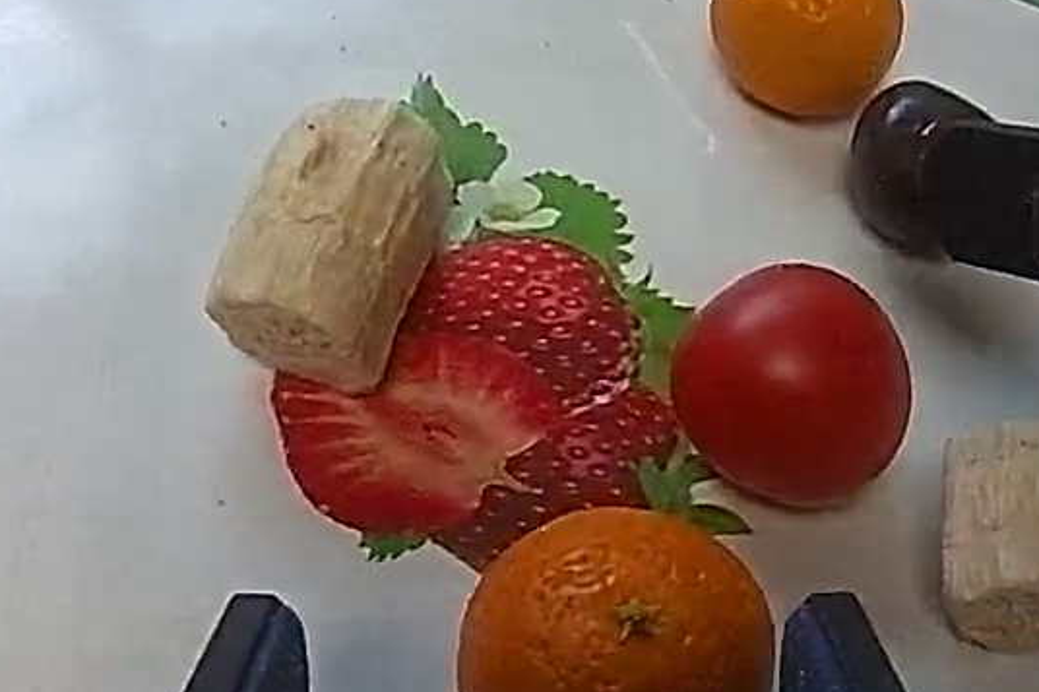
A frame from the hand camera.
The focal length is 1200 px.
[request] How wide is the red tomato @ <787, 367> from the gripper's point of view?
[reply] 3.2 centimetres.
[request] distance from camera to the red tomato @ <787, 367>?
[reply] 15.1 centimetres.
